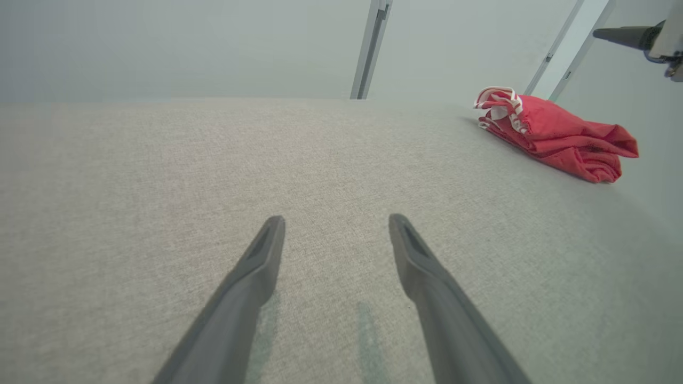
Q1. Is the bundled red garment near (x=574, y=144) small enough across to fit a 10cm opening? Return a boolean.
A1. true

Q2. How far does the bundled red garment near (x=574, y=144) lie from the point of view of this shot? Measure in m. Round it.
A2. Maybe 0.35m.

